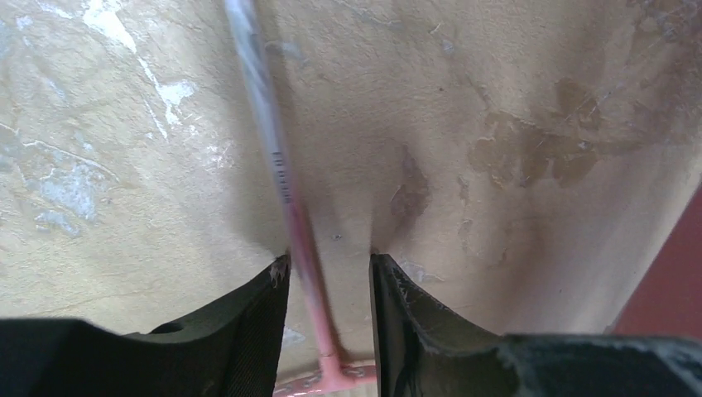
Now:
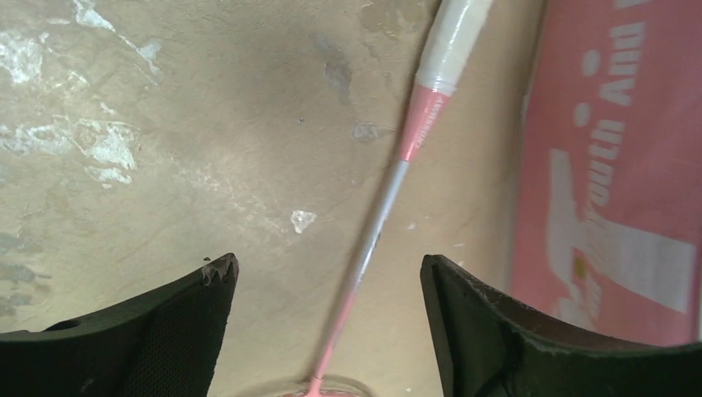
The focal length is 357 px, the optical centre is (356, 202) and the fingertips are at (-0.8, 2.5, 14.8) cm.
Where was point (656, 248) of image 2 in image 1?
out of view
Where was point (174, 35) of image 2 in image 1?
[217, 86]
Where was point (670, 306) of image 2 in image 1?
out of view
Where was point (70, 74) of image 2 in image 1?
[47, 83]
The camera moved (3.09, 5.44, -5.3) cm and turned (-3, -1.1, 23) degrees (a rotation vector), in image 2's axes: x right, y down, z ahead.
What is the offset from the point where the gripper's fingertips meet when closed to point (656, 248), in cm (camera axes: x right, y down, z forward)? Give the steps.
In image 1: out of view, so can't triangulate
Depth ≈ 16.6 cm
Right of the camera ≈ 14.2 cm
Down from the camera ≈ 2.2 cm
From the fingertips = (right, down, depth) - fingertips = (14.2, 2.2, 16.6) - (-0.8, 2.5, 14.8) = (15.0, -0.3, 1.8) cm
Is that point where the fingertips would close? no
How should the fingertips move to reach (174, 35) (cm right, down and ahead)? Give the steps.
In image 1: (217, 86)
Lens distortion: small
Without the rotation = (217, 86) rotated by (3, 1.1, -23) degrees = (185, 130)
Disparity in y = 130 - 35 = 95 px
Pixels from centre = 130 - 202 = -72 px
Depth = (focal length × move down - pixels from centre × move ahead) / disparity = (357 × 5.44 - (-72) × (-5.3)) / 95 = (1942.08 - 381.6) / 95 = 1560.48 / 95 = 16.4 cm
Right of the camera = (x - centre x) × depth / focal length = (174 - 356) × 16.4 / 357 = -8.4 cm
Down from the camera = (y - centre y) × depth / focal length = (35 - 202) × 16.4 / 357 = -7.7 cm
From the fingertips = (right, down, depth) - fingertips = (-8.4, -7.7, 16.4) - (-0.8, 2.5, 14.8) = (-7.6, -10.2, 1.6) cm
Is that point where the fingertips would close? no
